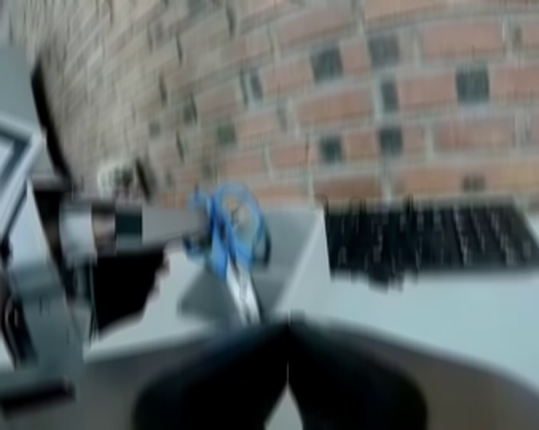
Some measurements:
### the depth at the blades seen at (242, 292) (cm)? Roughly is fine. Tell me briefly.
Somewhere near 19 centimeters.

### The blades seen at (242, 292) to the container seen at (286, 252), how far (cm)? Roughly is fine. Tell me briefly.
Approximately 7 centimeters.

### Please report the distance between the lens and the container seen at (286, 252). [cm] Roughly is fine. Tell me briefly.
The camera is 24 centimeters from the container seen at (286, 252).

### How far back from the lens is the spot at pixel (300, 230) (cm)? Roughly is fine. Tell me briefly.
22 centimeters from the camera.

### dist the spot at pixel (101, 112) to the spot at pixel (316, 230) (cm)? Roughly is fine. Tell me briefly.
Somewhere around 66 centimeters.

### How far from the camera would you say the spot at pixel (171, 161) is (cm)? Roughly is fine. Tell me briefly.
Around 49 centimeters.

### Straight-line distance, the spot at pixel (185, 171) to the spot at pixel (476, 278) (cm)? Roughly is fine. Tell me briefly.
About 49 centimeters apart.

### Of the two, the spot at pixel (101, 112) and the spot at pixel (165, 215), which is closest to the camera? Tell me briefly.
That's the spot at pixel (165, 215).

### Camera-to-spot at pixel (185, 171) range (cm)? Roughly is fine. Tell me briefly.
The camera is 48 centimeters from the spot at pixel (185, 171).

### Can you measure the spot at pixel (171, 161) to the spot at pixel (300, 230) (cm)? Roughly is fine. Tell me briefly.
I'd say 38 centimeters.

